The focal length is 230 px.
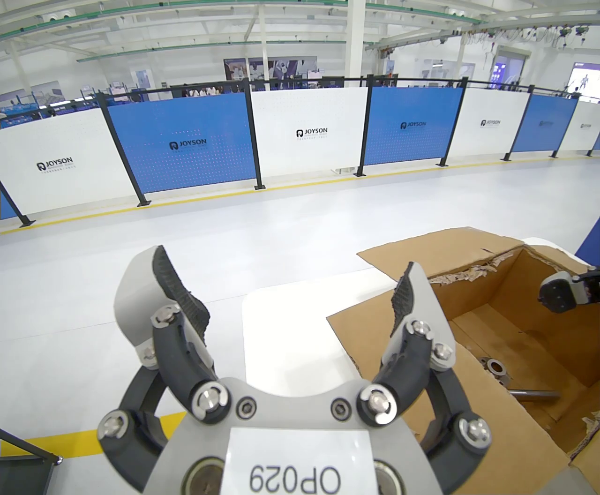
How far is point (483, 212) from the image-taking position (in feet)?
7.356

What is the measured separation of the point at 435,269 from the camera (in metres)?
0.352

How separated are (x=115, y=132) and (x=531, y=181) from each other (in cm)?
538.0

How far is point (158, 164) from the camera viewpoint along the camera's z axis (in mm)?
2451

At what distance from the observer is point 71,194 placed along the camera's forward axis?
7.807ft

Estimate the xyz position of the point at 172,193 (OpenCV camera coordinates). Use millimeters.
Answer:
(-1506, -750, 2799)

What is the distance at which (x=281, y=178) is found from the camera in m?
2.916

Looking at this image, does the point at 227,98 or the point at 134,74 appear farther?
the point at 134,74

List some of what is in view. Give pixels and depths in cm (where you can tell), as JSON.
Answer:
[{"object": "rod", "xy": [534, 394]}, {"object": "box", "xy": [474, 327], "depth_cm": 44.3}, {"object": "round metal flange", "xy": [494, 367]}]

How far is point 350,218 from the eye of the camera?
7.213 ft

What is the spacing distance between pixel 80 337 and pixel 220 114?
2307 mm

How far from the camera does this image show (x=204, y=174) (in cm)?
263.2

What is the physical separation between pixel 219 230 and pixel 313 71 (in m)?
8.374

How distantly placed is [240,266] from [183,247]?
57.9 centimetres

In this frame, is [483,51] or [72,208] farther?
[483,51]

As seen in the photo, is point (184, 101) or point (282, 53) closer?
point (184, 101)

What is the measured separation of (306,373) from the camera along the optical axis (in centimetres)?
38.9

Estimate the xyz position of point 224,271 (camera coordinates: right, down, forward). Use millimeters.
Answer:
(-473, 128, 1575)
